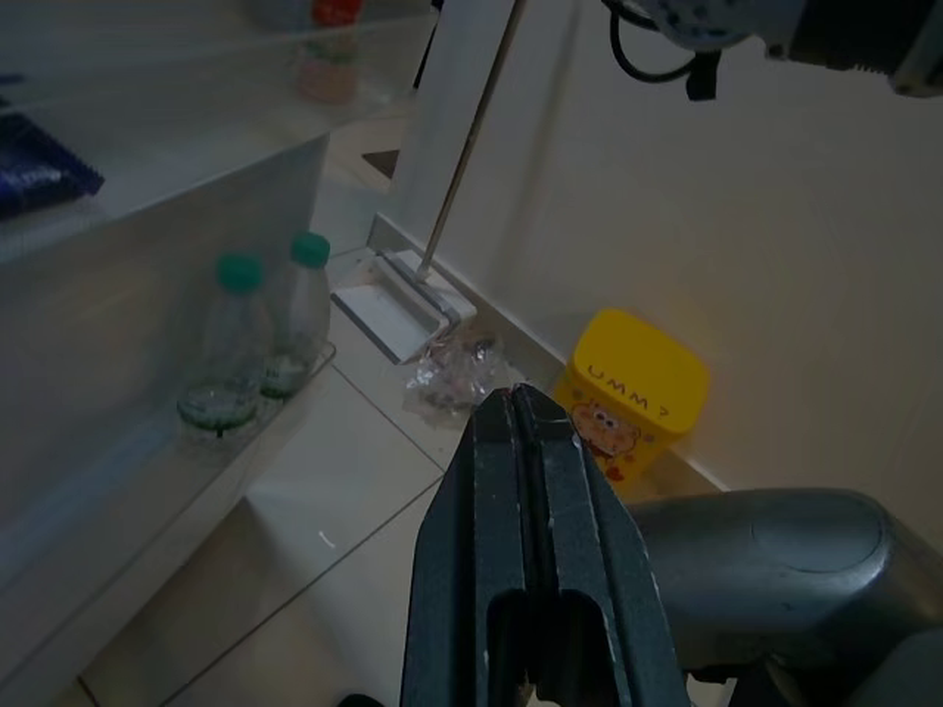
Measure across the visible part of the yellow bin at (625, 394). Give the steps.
Physical size ≈ 19.8 cm
Edge pixels: (575, 347), (675, 441)
Size in the image = √((675 − 575)² + (441 − 347)²) = 137 px
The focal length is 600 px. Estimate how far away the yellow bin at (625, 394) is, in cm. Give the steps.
Depth = focal length × physical size / size in the image = 600 × 19.8 / 137 = 86.7 cm
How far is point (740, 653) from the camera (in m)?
0.229
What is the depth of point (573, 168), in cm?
93.8
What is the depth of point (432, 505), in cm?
7.7
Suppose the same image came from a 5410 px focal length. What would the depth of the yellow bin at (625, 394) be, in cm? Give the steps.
Depth = focal length × physical size / size in the image = 5410 × 19.8 / 137 = 781.9 cm
